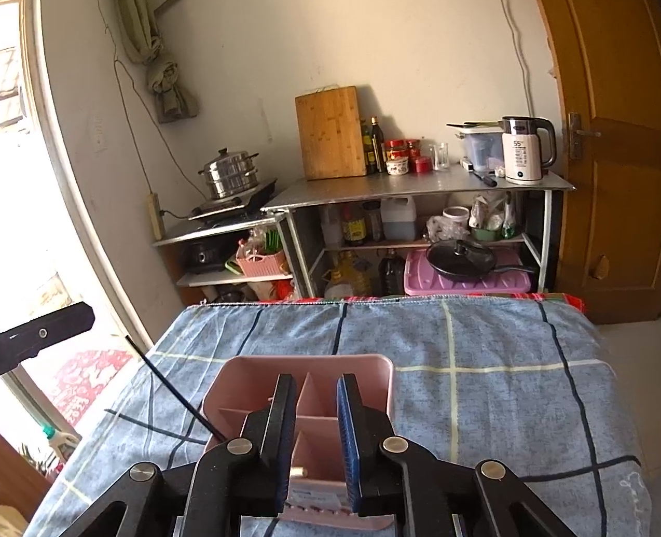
pixel (236, 209) distance from lens (meters): 1.32
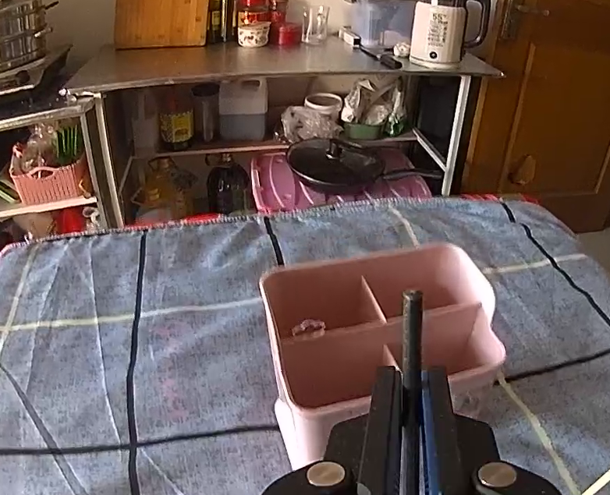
pixel (384, 92) distance from lens (meters): 1.61
